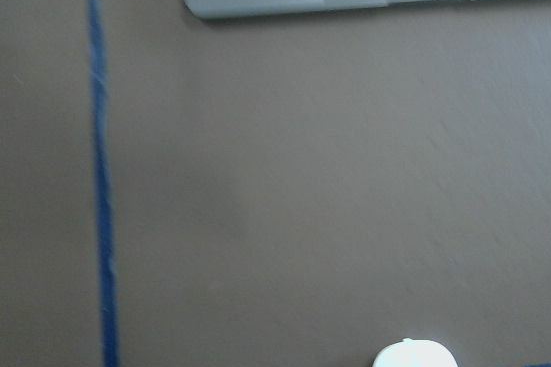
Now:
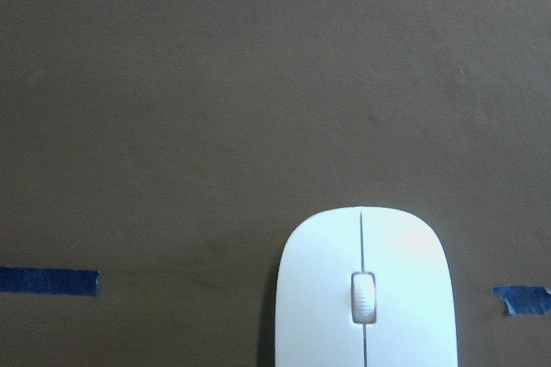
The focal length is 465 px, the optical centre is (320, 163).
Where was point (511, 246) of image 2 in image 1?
[484, 347]
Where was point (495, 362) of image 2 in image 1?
out of view
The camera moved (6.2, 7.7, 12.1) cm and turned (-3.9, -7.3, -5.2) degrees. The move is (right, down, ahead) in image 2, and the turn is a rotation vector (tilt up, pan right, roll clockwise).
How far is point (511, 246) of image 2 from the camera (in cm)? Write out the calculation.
In image 1: (484, 347)
Lens distortion: small
With the camera's turn undone = (484, 347) rotated by (3.9, 7.3, 5.2) degrees = (532, 337)
Shift in y = 337 - 246 = 91 px
Pixels from centre = 337 - 163 = 174 px
Depth = (focal length · move down - pixels from centre · move ahead) / shift = (465 · 7.7 - 174 · 12.1) / 91 = (3580.5 - 2105.4) / 91 = 1475.1 / 91 = 16.2 cm
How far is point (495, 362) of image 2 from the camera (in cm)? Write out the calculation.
In image 1: out of view, so can't triangulate
Depth ≈ 16.3 cm
